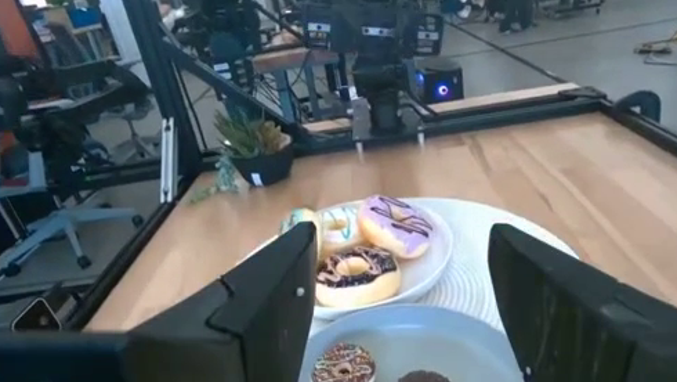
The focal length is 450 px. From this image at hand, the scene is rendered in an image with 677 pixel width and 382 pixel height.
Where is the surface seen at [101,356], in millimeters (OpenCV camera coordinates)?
(-18, 13, 36)

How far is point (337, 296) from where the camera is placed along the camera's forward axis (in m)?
0.388

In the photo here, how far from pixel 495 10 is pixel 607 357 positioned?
5.121 meters

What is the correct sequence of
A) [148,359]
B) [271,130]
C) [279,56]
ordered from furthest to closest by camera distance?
[279,56]
[271,130]
[148,359]

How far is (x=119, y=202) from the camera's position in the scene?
8.857 feet

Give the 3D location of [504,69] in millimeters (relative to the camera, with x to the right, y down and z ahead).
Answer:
(1453, -1054, 3806)

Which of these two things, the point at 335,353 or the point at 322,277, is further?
the point at 322,277

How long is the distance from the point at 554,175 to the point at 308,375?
417 millimetres

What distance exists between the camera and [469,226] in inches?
19.90

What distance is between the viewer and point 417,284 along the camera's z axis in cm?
41.8

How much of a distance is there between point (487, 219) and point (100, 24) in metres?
4.502

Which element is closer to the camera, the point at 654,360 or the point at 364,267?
the point at 654,360

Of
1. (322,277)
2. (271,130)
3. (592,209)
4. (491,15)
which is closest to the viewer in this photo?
(322,277)

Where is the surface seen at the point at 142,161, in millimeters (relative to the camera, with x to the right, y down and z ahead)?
(-364, -56, 846)

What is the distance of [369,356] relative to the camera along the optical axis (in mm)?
347

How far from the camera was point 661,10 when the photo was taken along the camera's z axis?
165.86 inches

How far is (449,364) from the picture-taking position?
1.122 ft

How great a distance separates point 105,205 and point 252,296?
9.697ft

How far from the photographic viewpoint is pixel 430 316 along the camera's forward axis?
372 millimetres

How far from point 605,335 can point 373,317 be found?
0.329 meters

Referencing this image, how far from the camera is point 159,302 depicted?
48.7 centimetres

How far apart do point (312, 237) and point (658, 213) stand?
1.650 ft

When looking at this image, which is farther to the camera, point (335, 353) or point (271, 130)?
point (271, 130)
